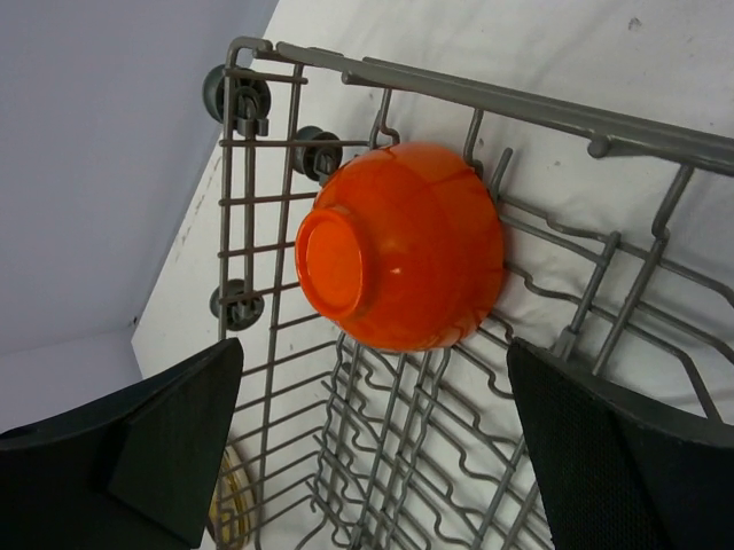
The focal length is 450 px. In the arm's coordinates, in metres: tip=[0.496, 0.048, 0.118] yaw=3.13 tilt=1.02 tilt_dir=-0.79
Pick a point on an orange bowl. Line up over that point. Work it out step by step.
Orange bowl: pixel (401, 252)
Where the gripper would land: (526, 290)
Gap right in the image ~ -0.024 m
Gap up in the image ~ 0.021 m
Image right, in the arm's axes = (cos(yaw), sin(yaw)) = (cos(3.13), sin(3.13)) = (-1.000, 0.012)
Image up, in the arm's axes = (-sin(yaw), cos(yaw)) = (-0.012, -1.000)
Move = gap right * image right + gap up * image up = -0.024 * (-1.000, 0.012) + 0.021 * (-0.012, -1.000) = (0.024, -0.021) m
Target = tip + move = (0.496, 0.048) + (0.024, -0.021) = (0.520, 0.027) m
Distance to move = sqrt(0.024**2 + (-0.021)**2) = 0.032 m
Lined up already (within 0.02 m)? 0.032 >= 0.02, so no
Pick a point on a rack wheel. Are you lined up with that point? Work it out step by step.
Rack wheel: pixel (243, 314)
Where the gripper would land: (526, 290)
Gap right in the image ~ -0.134 m
Gap up in the image ~ -0.028 m
Image right, in the arm's axes = (cos(yaw), sin(yaw)) = (cos(3.13), sin(3.13)) = (-1.000, 0.012)
Image up, in the arm's axes = (-sin(yaw), cos(yaw)) = (-0.012, -1.000)
Move = gap right * image right + gap up * image up = -0.134 * (-1.000, 0.012) + (-0.028) * (-0.012, -1.000) = (0.134, 0.026) m
Target = tip + move = (0.496, 0.048) + (0.134, 0.026) = (0.630, 0.074) m
Distance to move = sqrt(0.134**2 + 0.026**2) = 0.136 m
Lined up (within 0.02 m)? 0.136 >= 0.02, so no
